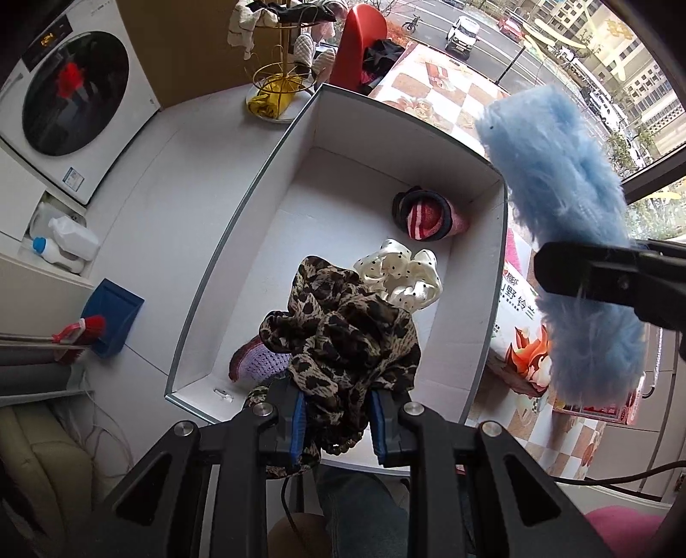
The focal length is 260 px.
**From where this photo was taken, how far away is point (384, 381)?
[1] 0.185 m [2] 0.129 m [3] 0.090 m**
3

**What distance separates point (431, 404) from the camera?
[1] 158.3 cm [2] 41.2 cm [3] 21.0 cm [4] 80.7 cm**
3

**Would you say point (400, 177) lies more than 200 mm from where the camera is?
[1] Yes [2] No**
1

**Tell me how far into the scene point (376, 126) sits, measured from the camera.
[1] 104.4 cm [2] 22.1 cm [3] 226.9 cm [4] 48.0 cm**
2

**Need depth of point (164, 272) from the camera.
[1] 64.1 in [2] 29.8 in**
2

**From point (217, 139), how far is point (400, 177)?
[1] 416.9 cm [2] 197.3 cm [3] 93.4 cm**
3

